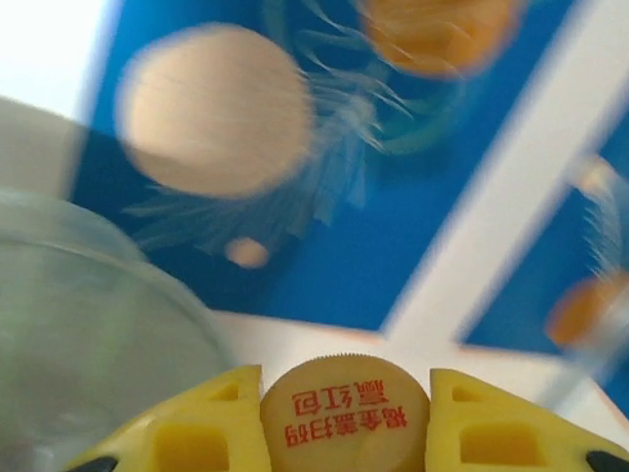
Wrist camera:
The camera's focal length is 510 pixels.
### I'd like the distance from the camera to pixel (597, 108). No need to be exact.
22 in.

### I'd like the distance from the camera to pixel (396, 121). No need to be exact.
20 in.

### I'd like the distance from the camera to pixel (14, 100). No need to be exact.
17 in.

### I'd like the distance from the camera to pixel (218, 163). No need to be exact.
20 in.

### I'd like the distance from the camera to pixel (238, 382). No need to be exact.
3 in.

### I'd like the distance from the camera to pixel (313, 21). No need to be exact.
17 in.

